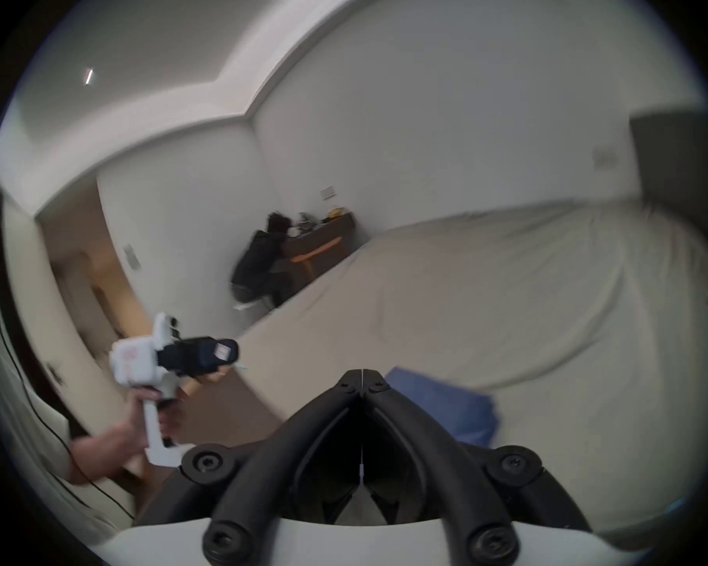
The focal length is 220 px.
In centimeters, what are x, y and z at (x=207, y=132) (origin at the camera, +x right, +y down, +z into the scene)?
(-164.3, -164.9, 174.2)

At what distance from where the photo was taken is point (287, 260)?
1.948m

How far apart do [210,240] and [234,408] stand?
1.563 m

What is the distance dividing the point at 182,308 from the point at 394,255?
197.9 centimetres

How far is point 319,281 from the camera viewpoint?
4.238 feet

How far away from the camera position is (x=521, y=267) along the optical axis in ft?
1.852

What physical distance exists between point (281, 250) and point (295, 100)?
57.13 inches

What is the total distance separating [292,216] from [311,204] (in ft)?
1.280

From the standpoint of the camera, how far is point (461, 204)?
4.323 feet

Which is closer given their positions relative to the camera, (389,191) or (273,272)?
(389,191)

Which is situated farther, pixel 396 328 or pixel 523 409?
pixel 396 328

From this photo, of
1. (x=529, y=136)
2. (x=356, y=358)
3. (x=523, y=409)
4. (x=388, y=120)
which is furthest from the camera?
(x=388, y=120)

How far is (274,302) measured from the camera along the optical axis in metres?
1.939

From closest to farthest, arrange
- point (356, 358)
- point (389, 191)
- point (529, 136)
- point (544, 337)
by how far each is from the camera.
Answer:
point (544, 337)
point (356, 358)
point (529, 136)
point (389, 191)

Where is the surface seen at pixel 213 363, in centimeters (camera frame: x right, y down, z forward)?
(-19.2, 11.0, 25.3)

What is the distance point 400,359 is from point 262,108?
9.095ft

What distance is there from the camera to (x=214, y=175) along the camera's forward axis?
74.14 inches

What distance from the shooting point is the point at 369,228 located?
6.278 feet

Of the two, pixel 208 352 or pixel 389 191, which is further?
pixel 389 191

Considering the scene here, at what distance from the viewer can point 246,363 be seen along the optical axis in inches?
30.51

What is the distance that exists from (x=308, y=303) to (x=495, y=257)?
83.2 centimetres

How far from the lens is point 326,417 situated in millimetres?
71

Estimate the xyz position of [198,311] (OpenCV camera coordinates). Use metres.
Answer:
(-1.518, 0.287, 1.834)
